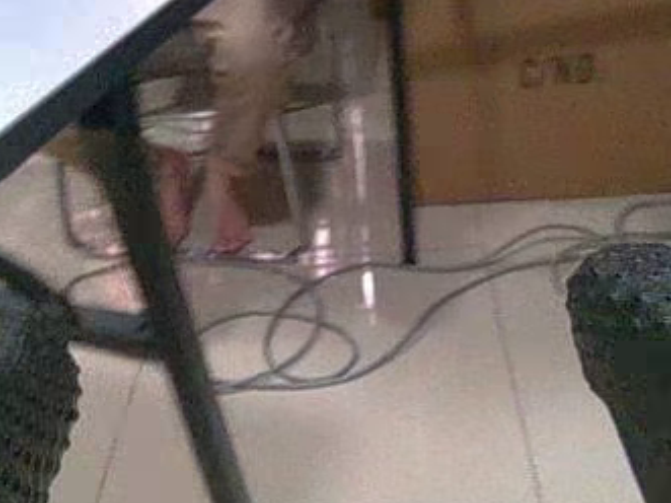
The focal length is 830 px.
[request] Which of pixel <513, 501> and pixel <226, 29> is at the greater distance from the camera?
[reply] pixel <226, 29>
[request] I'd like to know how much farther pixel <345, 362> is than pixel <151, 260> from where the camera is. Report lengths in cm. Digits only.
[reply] 68.5
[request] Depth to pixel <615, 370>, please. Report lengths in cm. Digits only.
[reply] 9.6
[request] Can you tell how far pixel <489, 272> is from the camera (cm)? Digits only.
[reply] 133.2
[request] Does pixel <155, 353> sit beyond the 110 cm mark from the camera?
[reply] no
